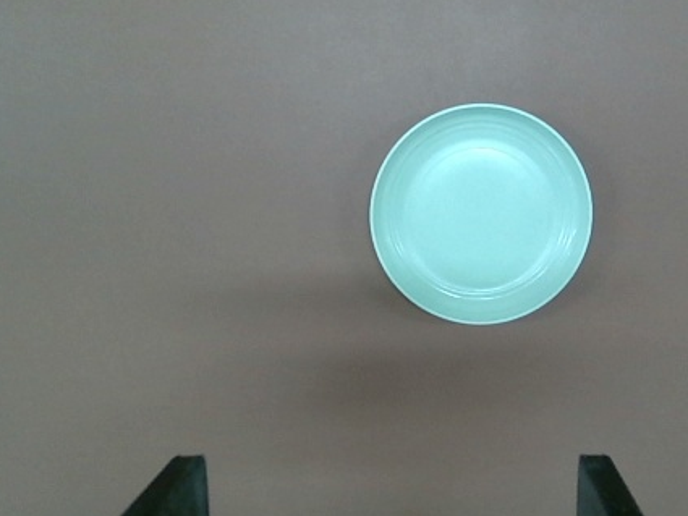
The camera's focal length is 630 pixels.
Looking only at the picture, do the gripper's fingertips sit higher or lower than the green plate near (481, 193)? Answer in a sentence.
The gripper's fingertips are lower in the picture.
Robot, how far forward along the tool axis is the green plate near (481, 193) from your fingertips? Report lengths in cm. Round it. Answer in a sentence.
I'd say 42 cm.
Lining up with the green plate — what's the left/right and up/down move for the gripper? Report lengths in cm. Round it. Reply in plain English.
5 cm to the right and 6 cm up in the gripper frame.
